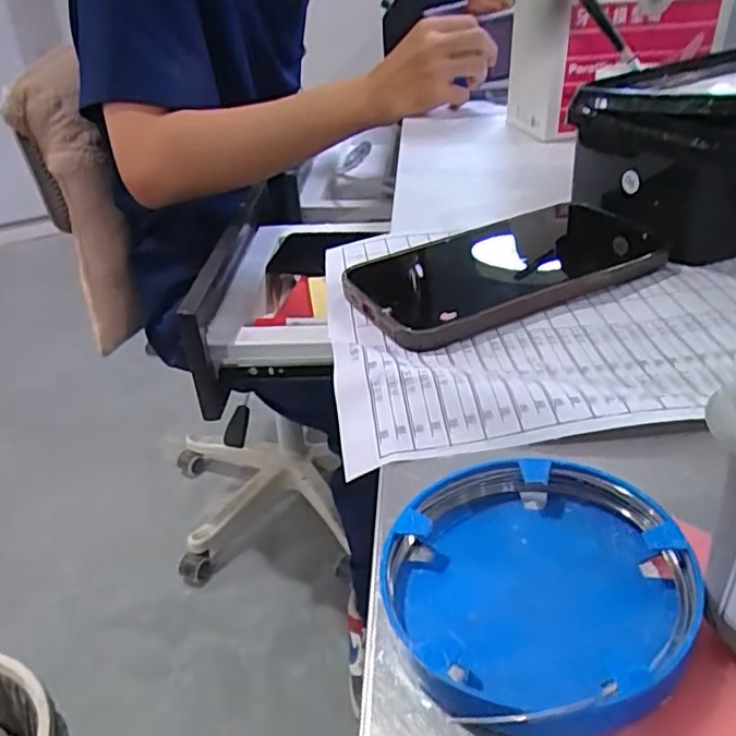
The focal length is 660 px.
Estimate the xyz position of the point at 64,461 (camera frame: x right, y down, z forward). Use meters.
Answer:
(-0.814, 0.252, 1.778)

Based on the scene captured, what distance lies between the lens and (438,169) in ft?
1.654

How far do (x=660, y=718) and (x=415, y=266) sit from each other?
0.253 m

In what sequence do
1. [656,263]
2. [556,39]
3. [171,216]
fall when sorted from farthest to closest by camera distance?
[171,216], [556,39], [656,263]

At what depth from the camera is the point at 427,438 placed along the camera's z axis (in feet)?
0.782

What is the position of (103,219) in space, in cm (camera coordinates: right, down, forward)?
(-35.8, -20.0, 89.7)

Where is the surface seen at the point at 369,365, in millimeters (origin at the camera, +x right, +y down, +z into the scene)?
(1, -1, 267)

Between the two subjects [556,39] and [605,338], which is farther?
[556,39]

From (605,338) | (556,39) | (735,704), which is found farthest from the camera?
(556,39)

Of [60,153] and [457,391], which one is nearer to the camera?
[457,391]

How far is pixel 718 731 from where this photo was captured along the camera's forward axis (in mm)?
145

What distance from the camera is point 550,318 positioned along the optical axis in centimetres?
30.9

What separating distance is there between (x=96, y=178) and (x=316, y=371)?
0.480 m

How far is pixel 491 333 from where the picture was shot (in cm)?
30.1

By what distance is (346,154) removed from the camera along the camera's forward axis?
106.4 cm

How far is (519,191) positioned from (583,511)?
0.318 metres

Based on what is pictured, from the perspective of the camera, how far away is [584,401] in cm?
23.9

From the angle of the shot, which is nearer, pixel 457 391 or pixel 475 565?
pixel 475 565

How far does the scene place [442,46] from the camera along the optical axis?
1.983ft

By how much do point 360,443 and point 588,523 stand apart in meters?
0.086

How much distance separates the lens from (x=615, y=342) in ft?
0.956

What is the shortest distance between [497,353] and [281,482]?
3.544 ft
